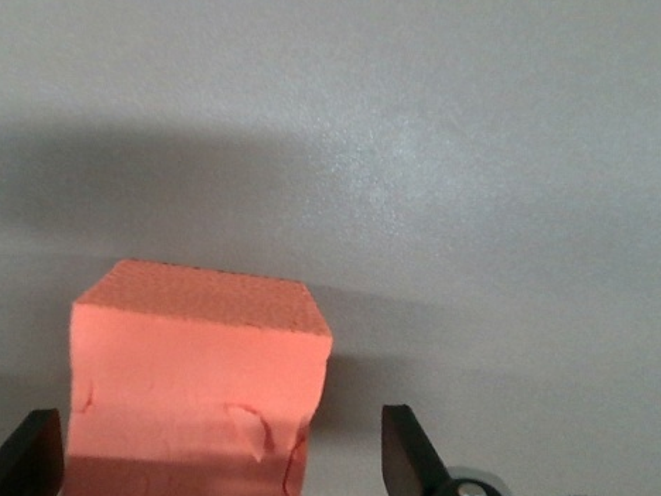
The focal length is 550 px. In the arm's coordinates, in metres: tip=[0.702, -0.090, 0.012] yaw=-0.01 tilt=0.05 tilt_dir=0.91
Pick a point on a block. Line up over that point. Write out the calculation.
Block: pixel (189, 427)
Spot straight below the gripper: (224, 430)
Offset right in the image ≈ -0.007 m
Offset up in the image ≈ 0.016 m
Image right, in the arm's axes = (cos(yaw), sin(yaw)) = (cos(-0.01), sin(-0.01)) = (1.000, -0.010)
Image up, in the arm's axes = (-sin(yaw), cos(yaw)) = (0.010, 1.000)
Move = offset right · image right + offset up · image up = -0.007 · (1.000, -0.010) + 0.016 · (0.010, 1.000) = (-0.007, 0.016) m
Target = tip + move = (0.702, -0.090) + (-0.007, 0.016) = (0.695, -0.074) m
Distance to move = √((-0.007)² + 0.016²) = 0.017 m
Lined up already (within 0.02 m)? 0.017 < 0.02, so yes
